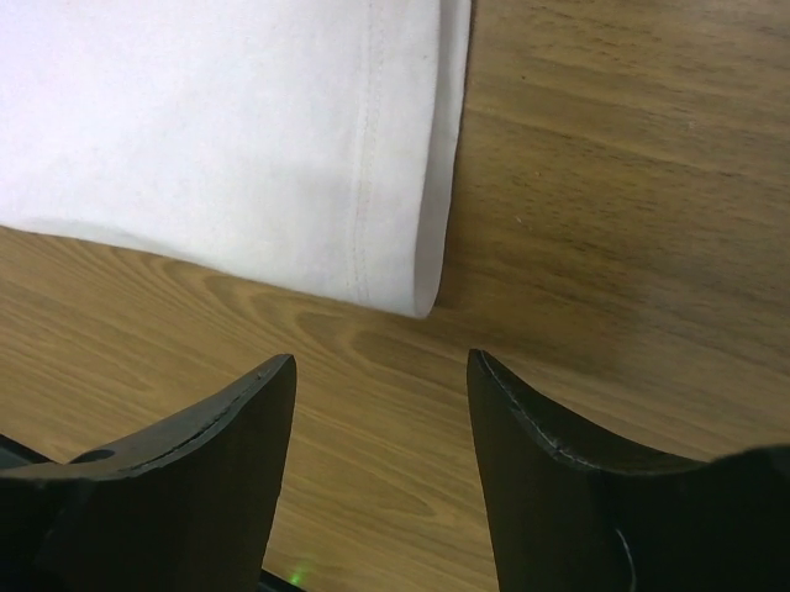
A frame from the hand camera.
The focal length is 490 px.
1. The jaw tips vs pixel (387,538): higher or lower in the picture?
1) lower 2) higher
2
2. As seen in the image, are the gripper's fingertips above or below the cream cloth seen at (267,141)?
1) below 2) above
1
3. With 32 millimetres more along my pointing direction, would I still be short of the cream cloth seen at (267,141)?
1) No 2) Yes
2
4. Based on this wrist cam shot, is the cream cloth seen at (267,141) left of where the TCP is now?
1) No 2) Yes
2
